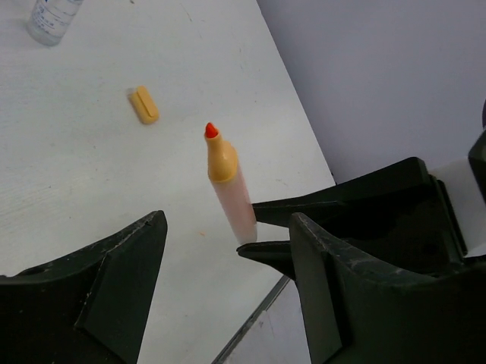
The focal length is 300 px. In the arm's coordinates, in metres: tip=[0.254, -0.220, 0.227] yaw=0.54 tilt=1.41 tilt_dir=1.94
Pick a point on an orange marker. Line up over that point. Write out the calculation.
Orange marker: at (226, 178)
Where the gripper would land: (72, 268)
Gap right in the image: about -0.010 m (as if seen from straight overhead; perspective puts the point's pixel right of the landing spot)
Gap up in the image: about 0.015 m
Image right, in the arm's axes = (cos(yaw), sin(yaw)) = (cos(0.54), sin(0.54)) = (0.858, 0.514)
Image up, in the arm's axes = (-sin(yaw), cos(yaw)) = (-0.514, 0.858)
Move = gap right * image right + gap up * image up = -0.010 * (0.858, 0.514) + 0.015 * (-0.514, 0.858) = (-0.016, 0.008) m
Goal = tip + move = (0.254, -0.220) + (-0.016, 0.008) = (0.238, -0.212) m
Distance to move = sqrt((-0.016)^2 + 0.008^2) = 0.018 m
Lined up to begin with (within 0.02 m)? 0.018 < 0.02, so yes
